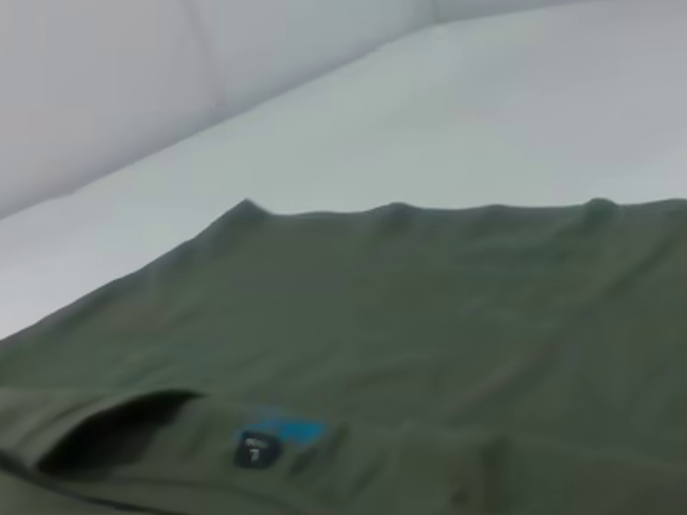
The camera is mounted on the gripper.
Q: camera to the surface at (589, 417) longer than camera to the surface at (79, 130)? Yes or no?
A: No
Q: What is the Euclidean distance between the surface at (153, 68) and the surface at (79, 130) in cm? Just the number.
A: 11.4
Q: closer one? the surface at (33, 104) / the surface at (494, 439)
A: surface at (494, 439)
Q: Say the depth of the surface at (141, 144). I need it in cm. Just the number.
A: 115.4
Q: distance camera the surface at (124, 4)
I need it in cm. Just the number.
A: 113.8
